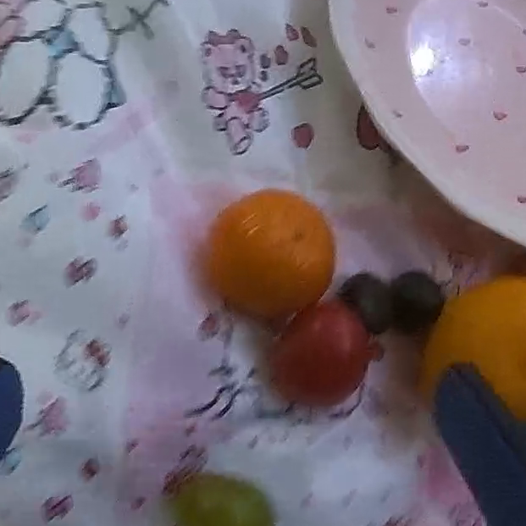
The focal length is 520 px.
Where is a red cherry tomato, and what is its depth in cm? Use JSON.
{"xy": [324, 350], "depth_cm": 16.3}
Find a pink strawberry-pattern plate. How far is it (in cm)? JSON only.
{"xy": [489, 63], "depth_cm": 23.6}
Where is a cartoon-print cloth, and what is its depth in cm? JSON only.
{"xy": [75, 41], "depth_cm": 19.1}
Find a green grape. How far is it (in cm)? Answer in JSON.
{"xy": [225, 514], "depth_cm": 14.3}
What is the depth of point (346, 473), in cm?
17.2
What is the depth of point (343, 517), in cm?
16.5
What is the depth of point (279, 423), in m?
0.174
